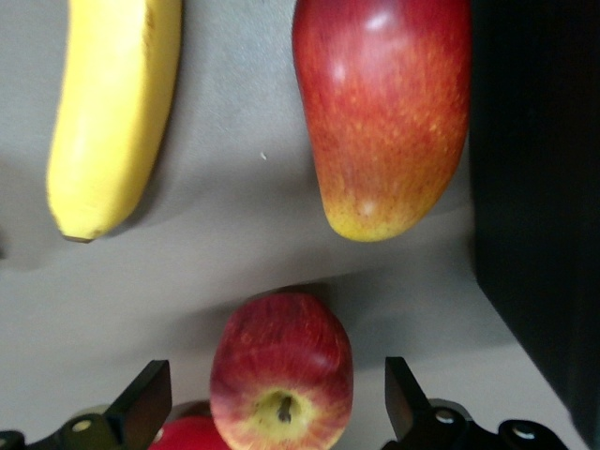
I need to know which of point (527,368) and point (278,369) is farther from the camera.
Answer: point (527,368)
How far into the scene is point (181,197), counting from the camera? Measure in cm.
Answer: about 18.2 centimetres
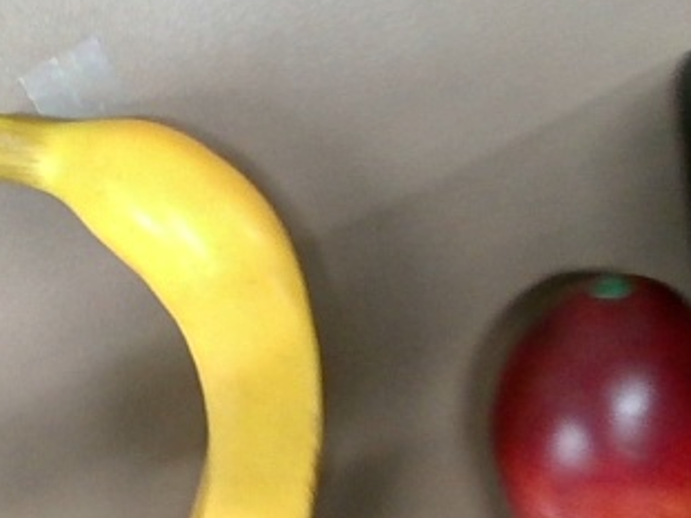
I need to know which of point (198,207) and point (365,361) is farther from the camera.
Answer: point (365,361)
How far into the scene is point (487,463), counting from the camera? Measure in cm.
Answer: about 27.7 centimetres
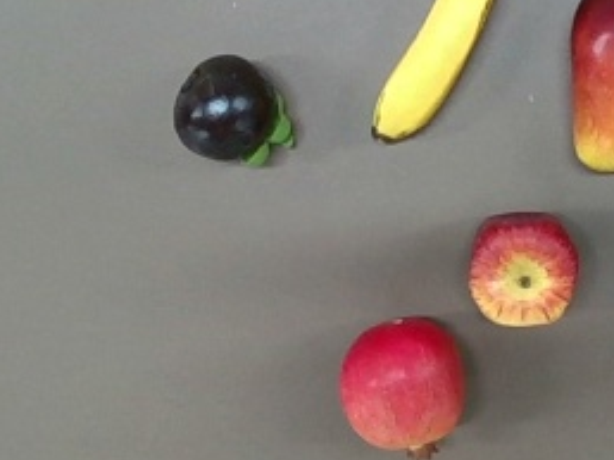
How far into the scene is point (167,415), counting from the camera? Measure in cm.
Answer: about 65.3 centimetres
